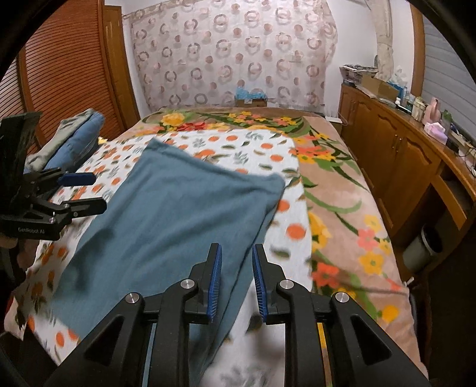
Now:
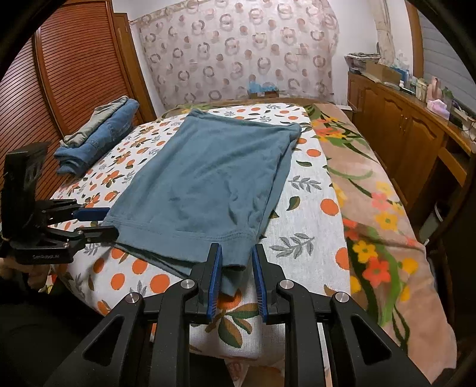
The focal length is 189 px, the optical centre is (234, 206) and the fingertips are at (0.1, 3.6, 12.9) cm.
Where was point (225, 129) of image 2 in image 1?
[184, 179]
